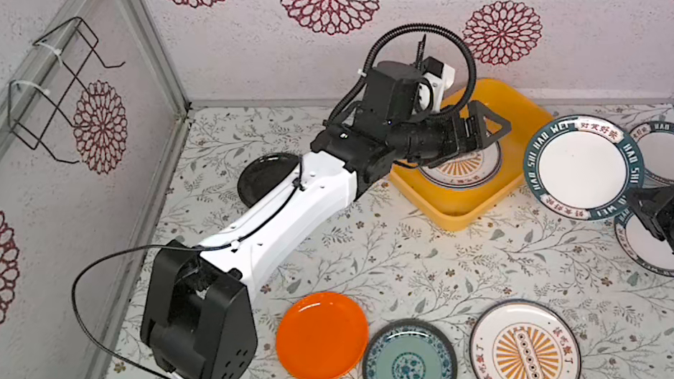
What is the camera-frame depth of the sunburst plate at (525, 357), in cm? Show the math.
Real size ≈ 18.0 cm
Opposite edges: (469, 357), (581, 357)
Apparent size = 581 - 469 = 112 px
Focal length ≈ 530 px
Depth = focal length * real size / apparent size = 530 * 18.0 / 112 = 85.2 cm
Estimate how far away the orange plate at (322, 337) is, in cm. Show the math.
Real size ≈ 15.5 cm
Opposite edges: (300, 296), (343, 378)
Apparent size = sqrt((343 - 300)^2 + (378 - 296)^2) = 93 px
Depth = focal length * real size / apparent size = 530 * 15.5 / 93 = 88.3 cm
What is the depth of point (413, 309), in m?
0.924
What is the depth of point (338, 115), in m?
0.664
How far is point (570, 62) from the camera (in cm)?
122.3
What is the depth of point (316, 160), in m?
0.591
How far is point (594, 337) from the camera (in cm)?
89.5
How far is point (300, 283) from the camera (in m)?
0.959
